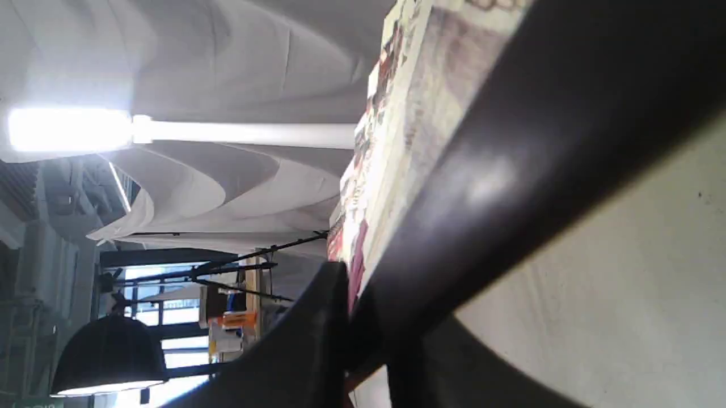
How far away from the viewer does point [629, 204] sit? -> Approx. 0.305 meters
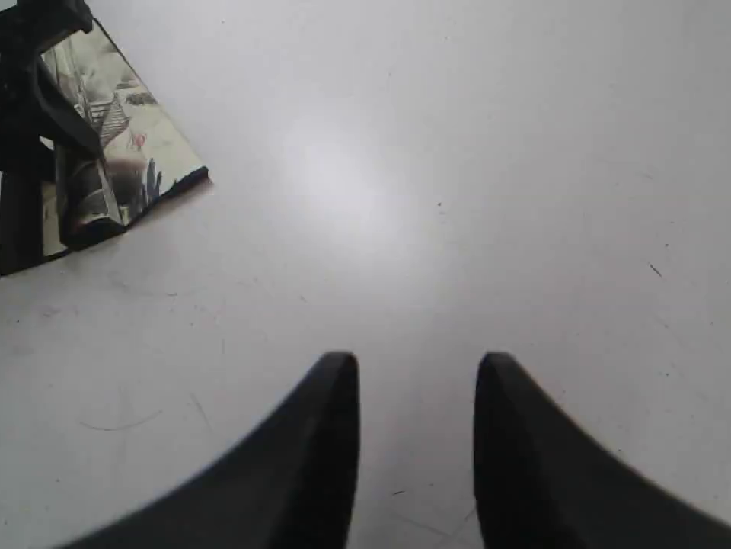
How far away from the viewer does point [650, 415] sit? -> Approx. 0.312 meters
